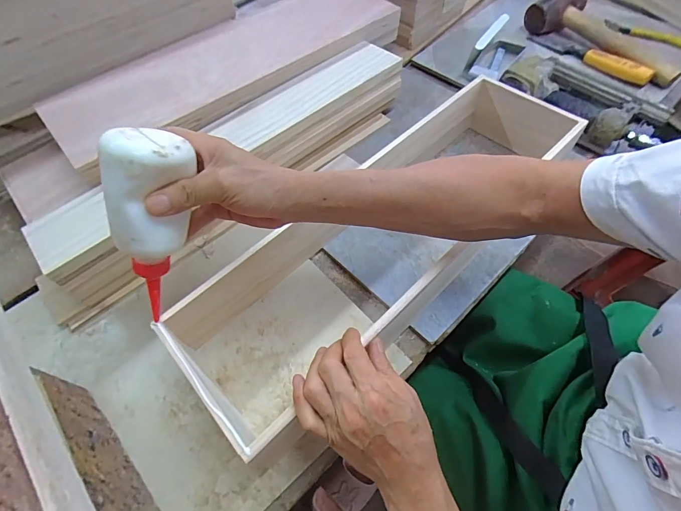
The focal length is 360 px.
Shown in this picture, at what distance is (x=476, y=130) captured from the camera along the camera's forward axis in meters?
0.597

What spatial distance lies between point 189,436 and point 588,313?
492 millimetres

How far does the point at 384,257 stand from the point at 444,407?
0.667 ft

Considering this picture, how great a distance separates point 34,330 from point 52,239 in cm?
13.8

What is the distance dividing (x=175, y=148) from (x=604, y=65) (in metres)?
0.749

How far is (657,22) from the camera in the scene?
721 mm

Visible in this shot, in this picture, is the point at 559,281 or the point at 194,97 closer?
the point at 194,97

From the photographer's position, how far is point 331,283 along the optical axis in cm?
47.0

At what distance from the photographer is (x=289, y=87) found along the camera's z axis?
0.542 metres

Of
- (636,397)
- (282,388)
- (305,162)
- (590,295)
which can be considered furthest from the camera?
(590,295)

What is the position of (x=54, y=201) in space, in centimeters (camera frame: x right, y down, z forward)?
(-37.6, -7.1, 47.6)

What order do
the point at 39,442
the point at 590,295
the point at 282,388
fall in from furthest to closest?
the point at 590,295, the point at 282,388, the point at 39,442

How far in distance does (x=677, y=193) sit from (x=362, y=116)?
1.461ft

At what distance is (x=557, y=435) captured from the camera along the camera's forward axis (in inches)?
14.20

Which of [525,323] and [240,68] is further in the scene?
[240,68]

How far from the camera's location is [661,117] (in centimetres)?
55.9

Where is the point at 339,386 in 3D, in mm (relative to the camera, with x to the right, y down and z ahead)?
(-1, 106, 294)

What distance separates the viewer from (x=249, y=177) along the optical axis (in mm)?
288

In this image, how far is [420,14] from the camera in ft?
2.251

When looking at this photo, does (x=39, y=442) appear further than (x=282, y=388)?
No

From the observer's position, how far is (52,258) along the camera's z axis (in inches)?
15.63

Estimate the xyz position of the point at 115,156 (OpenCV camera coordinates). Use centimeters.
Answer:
(-15.3, -6.7, 24.7)

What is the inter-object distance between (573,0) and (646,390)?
2.449ft
